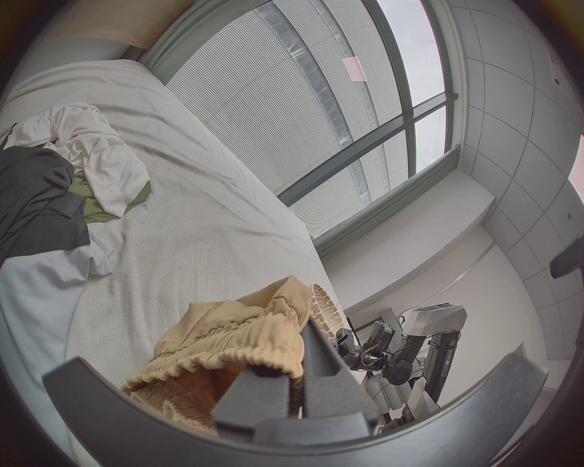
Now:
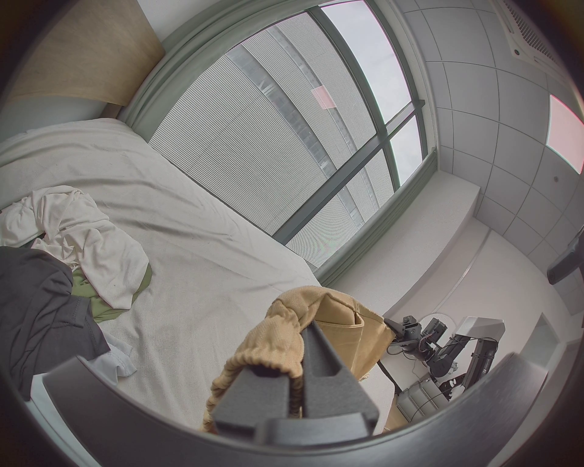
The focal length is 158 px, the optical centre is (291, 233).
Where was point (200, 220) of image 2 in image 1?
[207, 160]
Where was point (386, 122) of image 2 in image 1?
[414, 105]
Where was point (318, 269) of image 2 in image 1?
[316, 238]
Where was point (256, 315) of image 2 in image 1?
[246, 255]
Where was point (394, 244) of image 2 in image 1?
[397, 229]
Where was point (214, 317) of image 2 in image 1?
[203, 244]
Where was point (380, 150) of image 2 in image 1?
[403, 131]
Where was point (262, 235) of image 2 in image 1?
[266, 190]
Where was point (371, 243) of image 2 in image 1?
[374, 223]
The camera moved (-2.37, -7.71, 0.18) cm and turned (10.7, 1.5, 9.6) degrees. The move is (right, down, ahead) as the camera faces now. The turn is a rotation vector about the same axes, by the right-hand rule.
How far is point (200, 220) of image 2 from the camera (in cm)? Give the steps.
Same point in image 1: (207, 160)
Lens distortion: too large to triangulate
Depth by eye ≈ 62.6 cm
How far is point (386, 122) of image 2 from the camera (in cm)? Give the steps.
Same point in image 1: (414, 105)
Lens distortion: too large to triangulate
Depth by eye ≈ 140.8 cm
